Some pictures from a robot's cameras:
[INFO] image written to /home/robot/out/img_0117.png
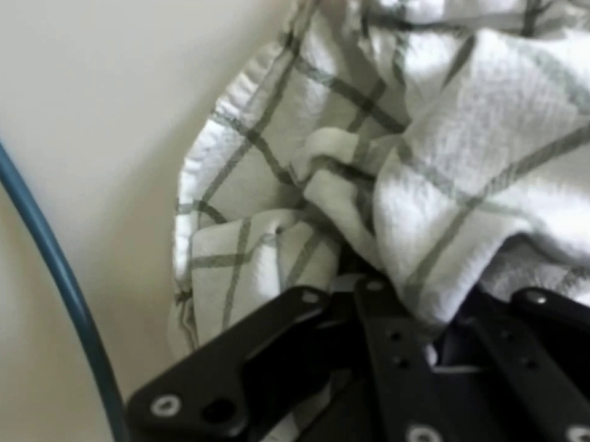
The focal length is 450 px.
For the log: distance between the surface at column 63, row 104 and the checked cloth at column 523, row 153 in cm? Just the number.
18.4
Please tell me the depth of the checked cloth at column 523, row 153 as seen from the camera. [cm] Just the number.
11.7
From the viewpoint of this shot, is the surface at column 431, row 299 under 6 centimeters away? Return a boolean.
False
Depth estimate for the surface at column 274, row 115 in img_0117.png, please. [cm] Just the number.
16.7
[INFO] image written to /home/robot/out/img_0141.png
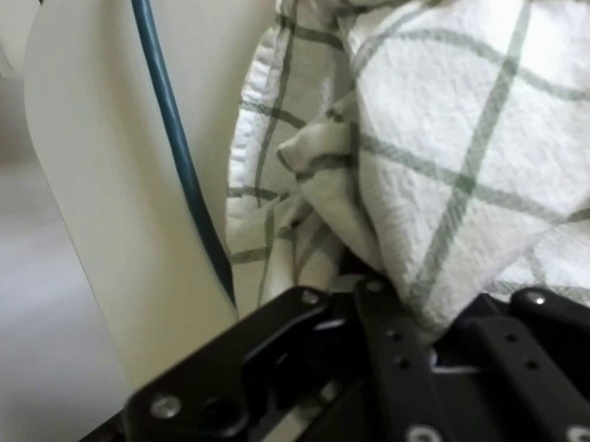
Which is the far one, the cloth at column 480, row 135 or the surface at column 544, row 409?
cloth at column 480, row 135
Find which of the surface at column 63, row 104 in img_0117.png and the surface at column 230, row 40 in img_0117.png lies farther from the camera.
surface at column 63, row 104 in img_0117.png
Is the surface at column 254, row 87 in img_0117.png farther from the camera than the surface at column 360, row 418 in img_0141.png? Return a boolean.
True
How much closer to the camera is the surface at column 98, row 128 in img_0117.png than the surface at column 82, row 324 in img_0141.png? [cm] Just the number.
60.1
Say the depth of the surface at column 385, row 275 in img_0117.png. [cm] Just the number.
13.4
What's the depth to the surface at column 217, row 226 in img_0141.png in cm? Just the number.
24.3
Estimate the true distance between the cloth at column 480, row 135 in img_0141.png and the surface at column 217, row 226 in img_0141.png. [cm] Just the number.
15.6
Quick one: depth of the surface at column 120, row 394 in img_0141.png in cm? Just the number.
82.3
